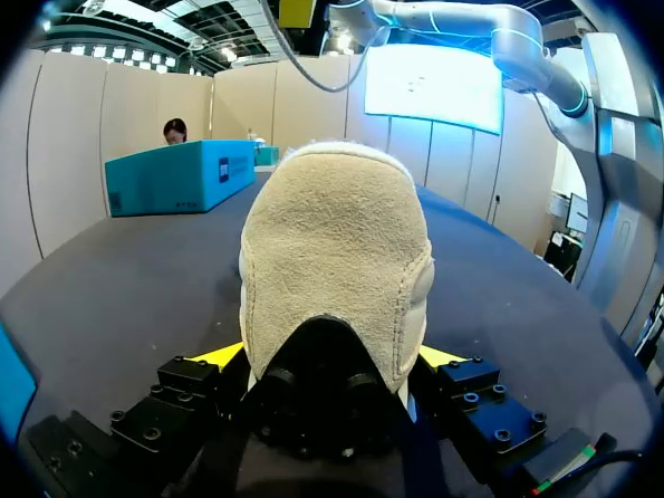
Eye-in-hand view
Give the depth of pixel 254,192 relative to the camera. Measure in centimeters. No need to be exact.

59

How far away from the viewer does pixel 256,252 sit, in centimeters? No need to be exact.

8

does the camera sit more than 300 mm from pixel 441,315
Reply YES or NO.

NO

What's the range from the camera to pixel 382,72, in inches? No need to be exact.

55

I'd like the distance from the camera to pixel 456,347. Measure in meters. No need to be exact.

0.15

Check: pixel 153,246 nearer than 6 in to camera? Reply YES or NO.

NO

